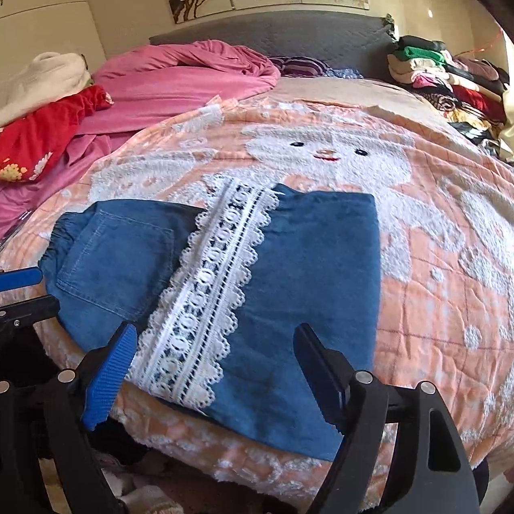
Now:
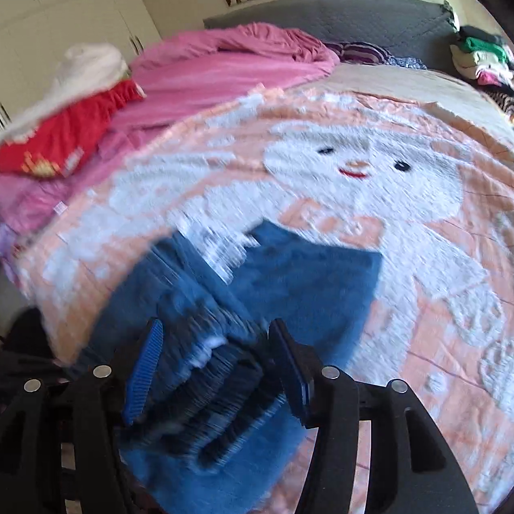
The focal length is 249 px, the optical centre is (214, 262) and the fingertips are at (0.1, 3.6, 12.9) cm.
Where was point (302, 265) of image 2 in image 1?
[323, 205]
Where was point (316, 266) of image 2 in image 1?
[333, 204]
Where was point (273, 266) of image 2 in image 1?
[301, 206]
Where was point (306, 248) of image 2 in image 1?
[322, 194]
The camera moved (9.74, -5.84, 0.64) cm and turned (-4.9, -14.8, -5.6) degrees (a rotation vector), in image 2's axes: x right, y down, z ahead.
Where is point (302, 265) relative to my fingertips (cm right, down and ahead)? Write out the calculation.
Match in image 1: (323, 205)
Lens distortion: too large to triangulate
Depth ≈ 16.6 cm
Right of the camera ≈ 6.2 cm
Down from the camera ≈ 0.2 cm
From the fingertips = (right, down, depth) - fingertips = (6.2, 0.2, 16.6) - (0.1, 3.6, 12.9) = (6.1, -3.4, 3.7) cm
Would the fingertips close on that exact spot? no
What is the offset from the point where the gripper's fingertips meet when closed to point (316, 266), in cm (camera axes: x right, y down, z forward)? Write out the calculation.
Match in image 1: (333, 204)
Lens distortion: too large to triangulate
Depth ≈ 16.0 cm
Right of the camera ≈ 7.0 cm
Down from the camera ≈ 0.3 cm
From the fingertips = (right, down, depth) - fingertips = (7.0, 0.3, 16.0) - (0.1, 3.6, 12.9) = (6.9, -3.3, 3.1) cm
Would the fingertips close on that exact spot? no
